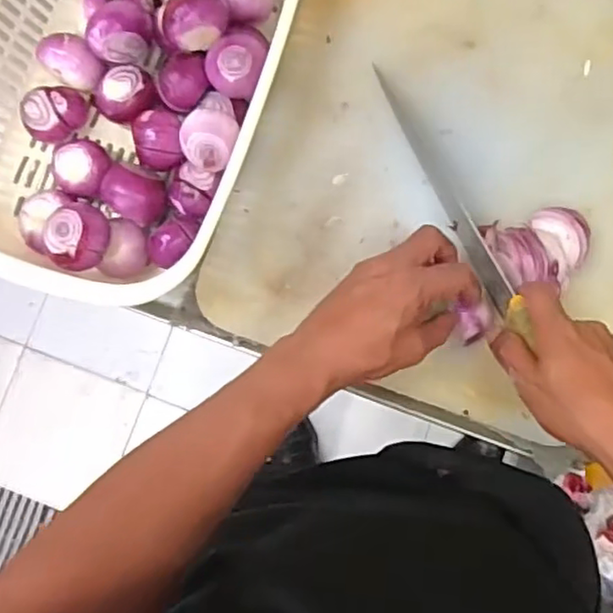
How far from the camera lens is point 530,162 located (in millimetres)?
534

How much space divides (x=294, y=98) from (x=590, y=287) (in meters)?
0.30

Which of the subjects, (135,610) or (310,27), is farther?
(310,27)

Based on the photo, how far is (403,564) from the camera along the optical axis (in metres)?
0.35

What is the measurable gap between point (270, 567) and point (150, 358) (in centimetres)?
108.2

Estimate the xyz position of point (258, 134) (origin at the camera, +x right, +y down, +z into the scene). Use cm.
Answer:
(-4.1, -14.9, 54.7)

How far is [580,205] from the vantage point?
52.4 cm

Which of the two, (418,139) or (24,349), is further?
(24,349)

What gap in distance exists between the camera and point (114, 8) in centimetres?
52.0

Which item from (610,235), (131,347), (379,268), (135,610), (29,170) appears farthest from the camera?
(131,347)

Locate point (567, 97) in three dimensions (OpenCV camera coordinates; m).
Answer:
(0.226, -0.180, 0.534)

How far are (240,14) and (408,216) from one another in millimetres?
225

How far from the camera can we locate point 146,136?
53.2 centimetres

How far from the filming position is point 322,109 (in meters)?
0.55

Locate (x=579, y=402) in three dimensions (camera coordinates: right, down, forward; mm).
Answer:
(171, 60, 394)

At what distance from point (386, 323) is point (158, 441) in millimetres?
165

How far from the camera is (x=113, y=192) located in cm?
53.3

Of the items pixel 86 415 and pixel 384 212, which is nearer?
pixel 384 212

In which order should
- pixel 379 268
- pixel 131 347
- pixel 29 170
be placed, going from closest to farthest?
1. pixel 379 268
2. pixel 29 170
3. pixel 131 347

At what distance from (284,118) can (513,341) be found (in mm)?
271

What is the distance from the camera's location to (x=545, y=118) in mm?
536

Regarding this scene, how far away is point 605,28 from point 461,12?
0.411ft

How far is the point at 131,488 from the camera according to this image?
362 mm
